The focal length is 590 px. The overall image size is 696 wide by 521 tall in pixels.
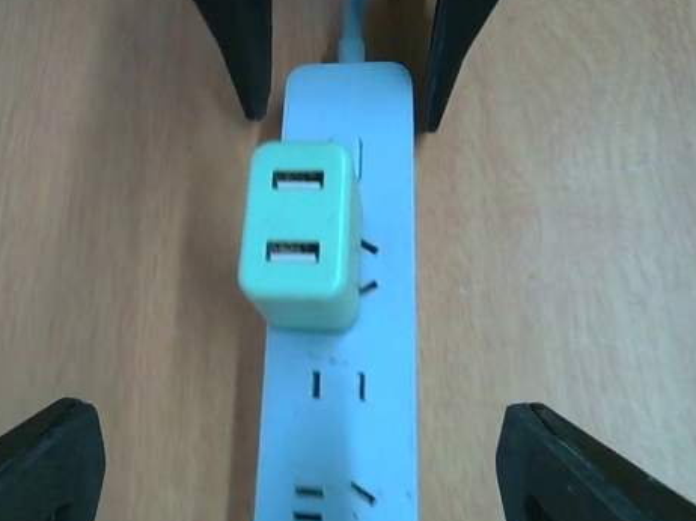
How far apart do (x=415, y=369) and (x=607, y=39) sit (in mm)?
153

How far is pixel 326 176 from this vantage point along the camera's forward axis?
0.140 meters

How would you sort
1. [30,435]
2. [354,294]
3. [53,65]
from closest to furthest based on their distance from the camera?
[30,435] → [354,294] → [53,65]

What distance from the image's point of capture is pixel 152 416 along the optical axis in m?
0.197

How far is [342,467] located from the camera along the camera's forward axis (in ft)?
0.537

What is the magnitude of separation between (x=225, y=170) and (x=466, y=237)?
3.65 inches

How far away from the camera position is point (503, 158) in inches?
8.56

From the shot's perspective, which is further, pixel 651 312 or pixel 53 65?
pixel 53 65

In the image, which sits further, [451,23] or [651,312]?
[651,312]

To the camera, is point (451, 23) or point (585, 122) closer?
point (451, 23)

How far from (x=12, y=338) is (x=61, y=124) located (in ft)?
0.291

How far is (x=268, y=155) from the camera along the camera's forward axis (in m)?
0.143

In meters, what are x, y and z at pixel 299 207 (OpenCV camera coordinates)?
(-0.012, -0.013, 0.138)

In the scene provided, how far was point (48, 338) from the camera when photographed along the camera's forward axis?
20.7cm

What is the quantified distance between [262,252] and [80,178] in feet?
0.420

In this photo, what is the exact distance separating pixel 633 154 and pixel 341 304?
135mm

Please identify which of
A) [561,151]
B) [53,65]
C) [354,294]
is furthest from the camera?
[53,65]

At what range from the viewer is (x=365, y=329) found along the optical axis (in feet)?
0.570

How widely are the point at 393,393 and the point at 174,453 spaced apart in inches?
3.11

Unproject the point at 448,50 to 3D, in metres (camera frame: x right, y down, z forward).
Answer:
(0.030, -0.064, 0.179)

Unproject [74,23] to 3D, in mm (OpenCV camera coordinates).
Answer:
(-122, -106, 247)

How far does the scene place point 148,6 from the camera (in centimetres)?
24.7

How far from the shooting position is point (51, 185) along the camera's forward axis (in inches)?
8.83
